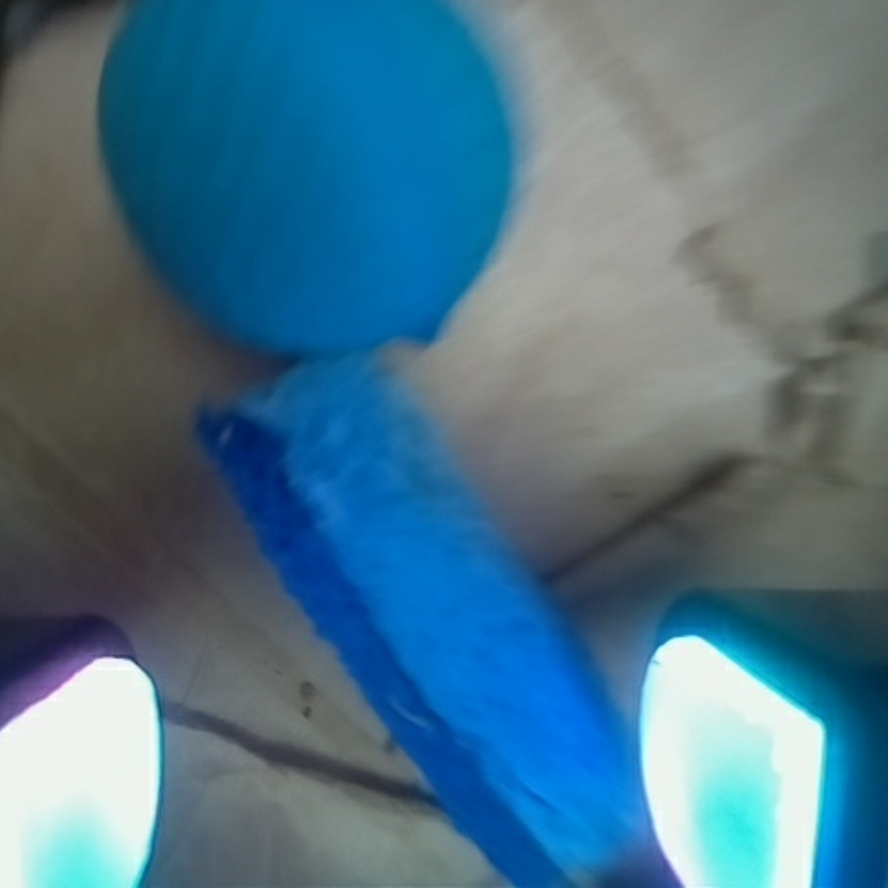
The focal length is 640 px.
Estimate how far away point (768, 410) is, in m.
0.092
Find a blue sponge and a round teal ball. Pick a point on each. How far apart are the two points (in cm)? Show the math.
Blue sponge: pixel (379, 539), depth ≈ 6.2 cm
Round teal ball: pixel (309, 150), depth ≈ 5.4 cm
Offset in the image plane ≈ 3.5 cm
Depth offset = 6.2 − 5.4 = 0.8 cm
Distance = √(offset in the image plane² + depth offset²) = √(3.5² + 0.8²) = 3.6 cm
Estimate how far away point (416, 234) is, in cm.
5.7
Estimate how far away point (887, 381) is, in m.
0.091
